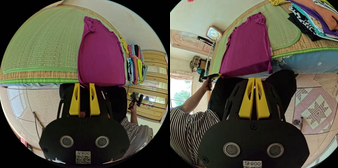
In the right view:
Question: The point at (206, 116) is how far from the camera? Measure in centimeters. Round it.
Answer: It's 25 cm away.

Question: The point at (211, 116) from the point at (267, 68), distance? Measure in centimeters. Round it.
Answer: I get 41 cm.

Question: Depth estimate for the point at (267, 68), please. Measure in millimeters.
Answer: Around 312 mm.

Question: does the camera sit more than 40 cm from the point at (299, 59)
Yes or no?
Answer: No

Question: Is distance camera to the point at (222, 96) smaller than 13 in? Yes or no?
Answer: No

